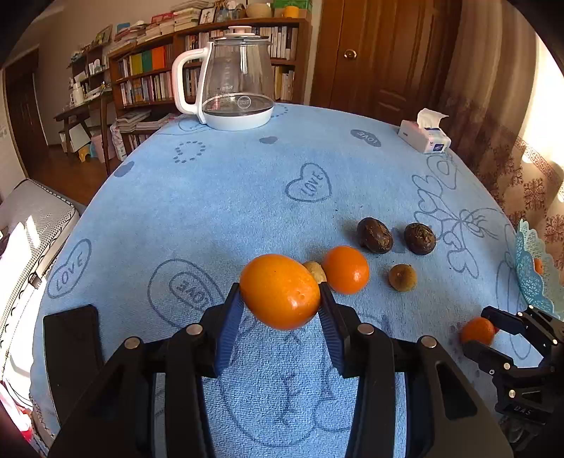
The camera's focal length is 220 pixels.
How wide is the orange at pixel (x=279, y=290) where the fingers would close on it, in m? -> 0.035 m
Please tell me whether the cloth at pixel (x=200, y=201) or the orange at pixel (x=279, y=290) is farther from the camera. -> The cloth
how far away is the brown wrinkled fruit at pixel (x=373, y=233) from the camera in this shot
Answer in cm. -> 18.8 cm
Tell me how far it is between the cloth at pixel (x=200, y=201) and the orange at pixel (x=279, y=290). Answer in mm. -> 170 mm
